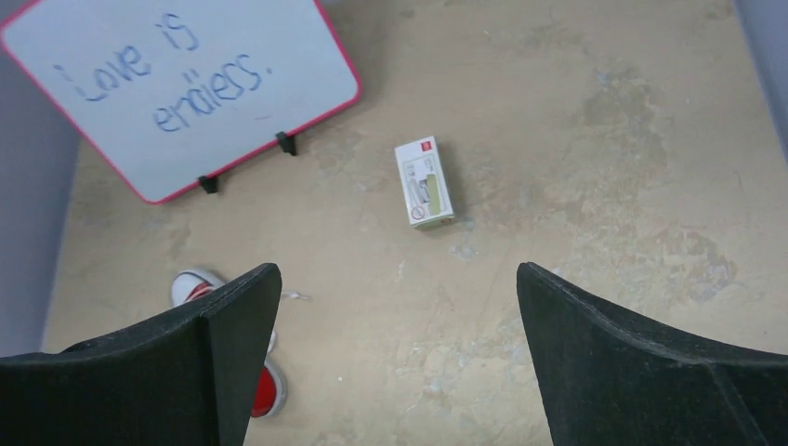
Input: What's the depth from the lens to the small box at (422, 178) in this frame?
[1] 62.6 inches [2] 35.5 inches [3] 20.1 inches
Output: [3]
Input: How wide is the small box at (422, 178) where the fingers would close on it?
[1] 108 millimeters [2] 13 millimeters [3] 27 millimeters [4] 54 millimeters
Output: [4]
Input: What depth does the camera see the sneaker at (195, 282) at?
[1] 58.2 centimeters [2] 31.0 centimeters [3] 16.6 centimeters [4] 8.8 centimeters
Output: [1]
